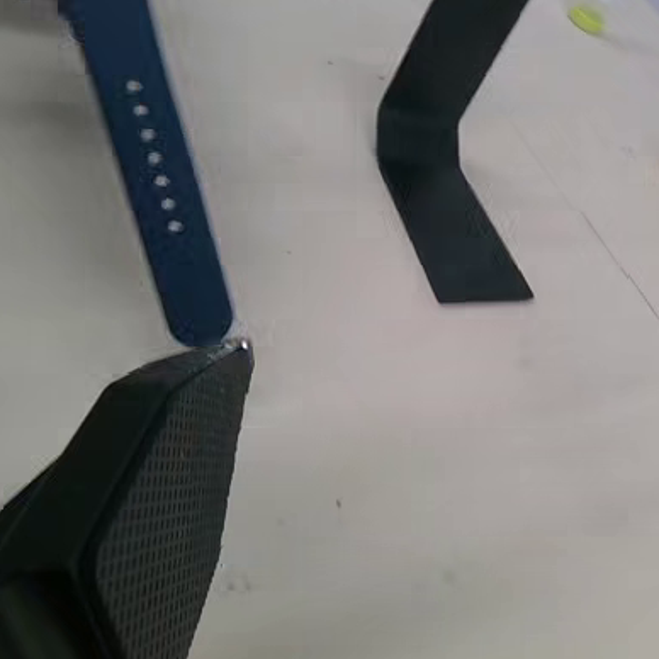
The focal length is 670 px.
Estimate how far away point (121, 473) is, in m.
0.063
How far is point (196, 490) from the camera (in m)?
0.078
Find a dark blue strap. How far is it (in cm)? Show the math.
Position in the image: (111, 21)
Endpoints: (120, 173), (189, 154)
Apparent size = √((189 - 120)² + (173 - 154)²) = 72 px
Physical size ≈ 1.9 cm
Depth = focal length · physical size / apparent size = 670 · 1.9 / 72 = 17.7 cm
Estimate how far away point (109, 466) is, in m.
0.064
